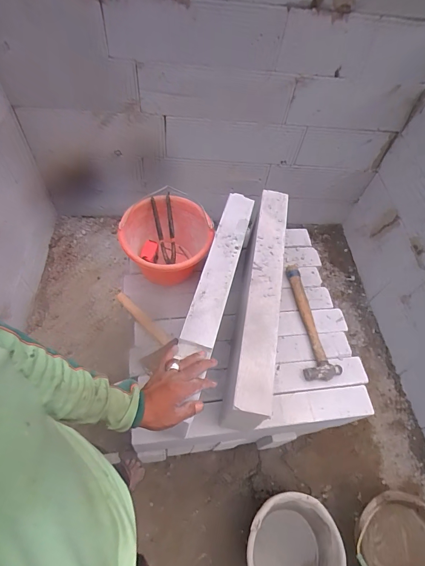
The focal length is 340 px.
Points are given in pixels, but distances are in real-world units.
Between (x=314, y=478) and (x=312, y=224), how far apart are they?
118.6 centimetres

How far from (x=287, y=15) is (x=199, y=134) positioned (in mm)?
501

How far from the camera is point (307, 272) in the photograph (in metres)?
1.025

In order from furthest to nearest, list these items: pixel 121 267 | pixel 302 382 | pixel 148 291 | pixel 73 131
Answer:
pixel 121 267, pixel 73 131, pixel 148 291, pixel 302 382

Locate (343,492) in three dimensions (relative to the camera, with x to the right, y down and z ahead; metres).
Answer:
(0.484, 0.770, 1.244)

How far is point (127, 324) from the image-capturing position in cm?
148.9

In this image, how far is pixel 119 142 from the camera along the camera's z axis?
143.0 cm

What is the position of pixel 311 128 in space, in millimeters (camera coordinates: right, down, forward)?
(407, -636, 1389)

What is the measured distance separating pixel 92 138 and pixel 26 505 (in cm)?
145.8

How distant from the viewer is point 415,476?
1250mm

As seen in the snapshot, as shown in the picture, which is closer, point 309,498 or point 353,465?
point 309,498

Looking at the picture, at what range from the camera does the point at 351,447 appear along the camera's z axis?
1350 millimetres

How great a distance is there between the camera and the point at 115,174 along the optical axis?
1.572 meters

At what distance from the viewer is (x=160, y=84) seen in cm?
123.6

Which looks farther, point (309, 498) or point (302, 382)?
point (309, 498)

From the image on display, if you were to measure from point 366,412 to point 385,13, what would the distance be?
1.177 m

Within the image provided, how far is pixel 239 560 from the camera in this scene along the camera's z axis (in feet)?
3.574

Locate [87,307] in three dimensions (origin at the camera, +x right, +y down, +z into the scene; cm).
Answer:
(-56.7, 11.0, 154.0)

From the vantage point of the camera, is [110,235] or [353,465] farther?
[110,235]

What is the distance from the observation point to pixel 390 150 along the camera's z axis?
141.9cm

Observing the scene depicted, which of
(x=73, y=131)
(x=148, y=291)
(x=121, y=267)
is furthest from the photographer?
(x=121, y=267)

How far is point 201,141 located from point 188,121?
10.9cm

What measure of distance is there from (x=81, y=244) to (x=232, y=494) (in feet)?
4.189
